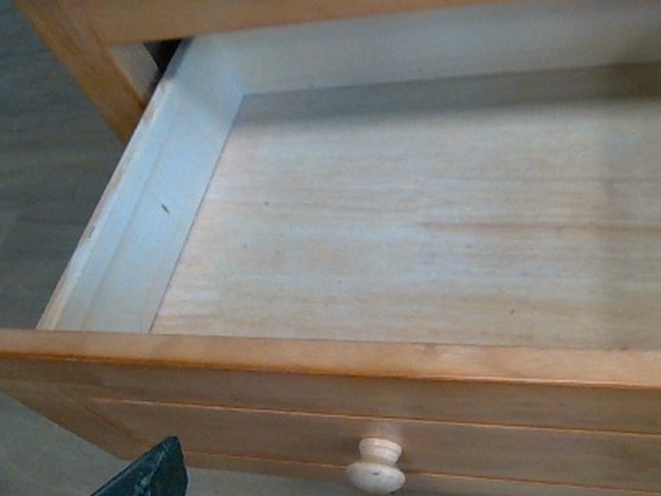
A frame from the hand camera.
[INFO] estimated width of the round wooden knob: 0.020 metres.
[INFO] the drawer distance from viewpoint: 0.377 metres.
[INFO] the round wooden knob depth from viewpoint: 0.274 metres.
